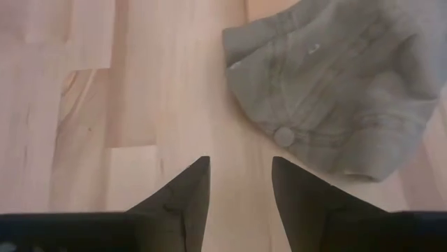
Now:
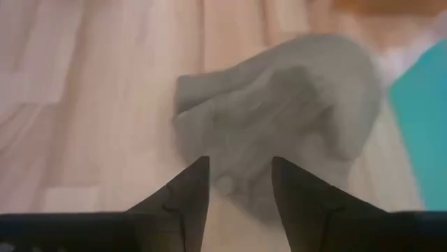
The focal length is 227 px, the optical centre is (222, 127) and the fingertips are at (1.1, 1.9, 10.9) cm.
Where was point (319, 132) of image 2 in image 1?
[393, 70]
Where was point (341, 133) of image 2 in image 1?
[424, 68]
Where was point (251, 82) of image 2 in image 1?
[309, 21]
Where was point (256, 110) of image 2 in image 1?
[316, 52]
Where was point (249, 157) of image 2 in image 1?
[309, 105]
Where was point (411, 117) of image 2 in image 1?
out of view
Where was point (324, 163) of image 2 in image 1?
[401, 103]
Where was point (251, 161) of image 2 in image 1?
[310, 110]
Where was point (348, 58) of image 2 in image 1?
out of view
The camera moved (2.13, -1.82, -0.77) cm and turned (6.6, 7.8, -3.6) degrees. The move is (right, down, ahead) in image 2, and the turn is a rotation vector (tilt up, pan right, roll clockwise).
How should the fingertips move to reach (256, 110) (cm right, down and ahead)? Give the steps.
Match in image 1: (316, 52)
Lens distortion: small
With the camera's turn undone = (316, 52) rotated by (-6.6, -7.8, 3.6) degrees = (283, 87)
Parallax in x = 283 - 256 = 27 px
Pixels from centre = 283 - 222 = 61 px
Depth = (focal length * move right - pixels from centre * move ahead) / parallax = (227 * 2.13 - 61 * (-0.77)) / 27 = (483.51 - (-46.97)) / 27 = 530.48 / 27 = 19.6 cm
Right of the camera = (x - centre x) * depth / focal length = (256 - 222) * 19.6 / 227 = 2.9 cm
Down from the camera = (y - centre y) * depth / focal length = (110 - 127) * 19.6 / 227 = -1.5 cm
From the fingertips = (right, down, depth) - fingertips = (2.9, -1.5, 19.6) - (1.1, 1.9, 10.9) = (1.8, -3.4, 8.7) cm
Between the fingers? no
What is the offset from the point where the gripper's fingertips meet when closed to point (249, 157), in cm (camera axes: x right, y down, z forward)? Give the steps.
Match in image 1: (309, 105)
Lens distortion: small
With the camera's turn undone = (309, 105) rotated by (-6.6, -7.8, 3.6) degrees = (275, 136)
Parallax in x = 275 - 249 = 26 px
Pixels from centre = 275 - 222 = 53 px
Depth = (focal length * move right - pixels from centre * move ahead) / parallax = (227 * 2.13 - 53 * (-0.77)) / 26 = (483.51 - (-40.81)) / 26 = 524.32 / 26 = 20.2 cm
Right of the camera = (x - centre x) * depth / focal length = (249 - 222) * 20.2 / 227 = 2.4 cm
Down from the camera = (y - centre y) * depth / focal length = (157 - 127) * 20.2 / 227 = 2.7 cm
From the fingertips = (right, down, depth) - fingertips = (2.4, 2.7, 20.2) - (1.1, 1.9, 10.9) = (1.3, 0.8, 9.3) cm
Between the fingers? no
